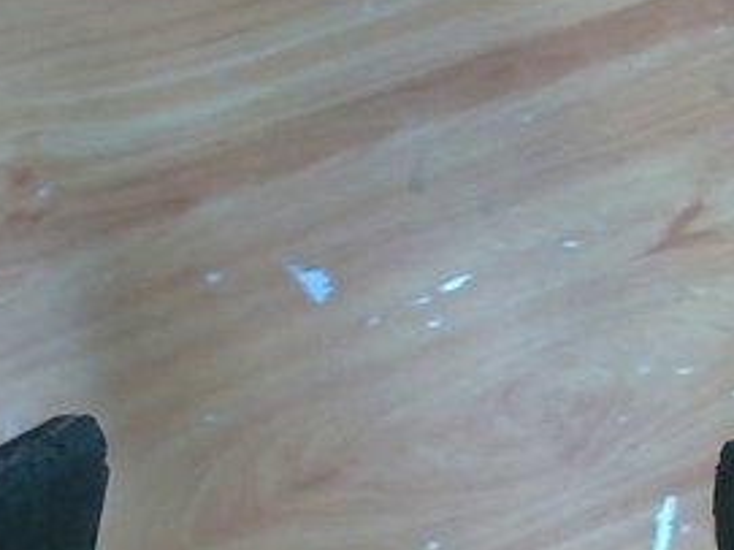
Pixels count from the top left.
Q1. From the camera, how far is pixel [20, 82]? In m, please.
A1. roughly 0.293 m

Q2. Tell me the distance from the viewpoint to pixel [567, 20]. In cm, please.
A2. roughly 32.0 cm

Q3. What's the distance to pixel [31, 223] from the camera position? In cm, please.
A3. roughly 29.4 cm

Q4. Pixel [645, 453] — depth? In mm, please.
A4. roughly 326 mm

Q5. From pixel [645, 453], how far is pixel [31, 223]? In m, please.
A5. roughly 0.195 m

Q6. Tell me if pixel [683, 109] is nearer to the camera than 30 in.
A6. yes

